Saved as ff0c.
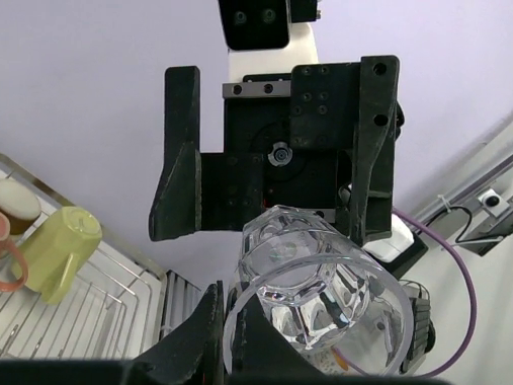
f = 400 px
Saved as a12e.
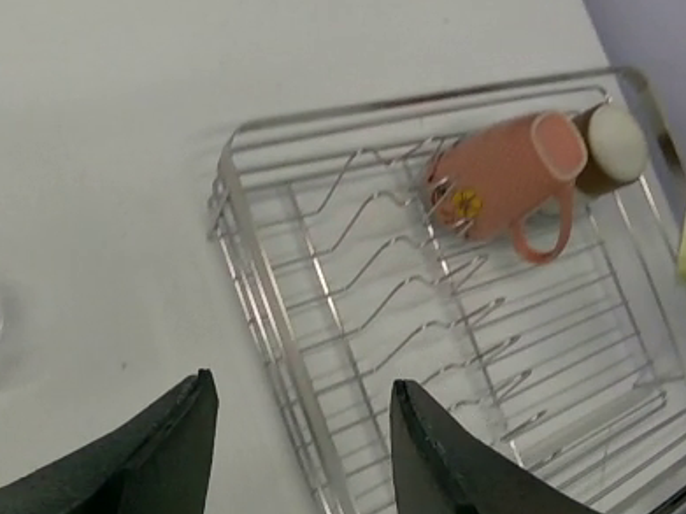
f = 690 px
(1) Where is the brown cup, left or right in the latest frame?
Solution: Right.
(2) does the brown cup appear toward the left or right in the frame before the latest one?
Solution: Left.
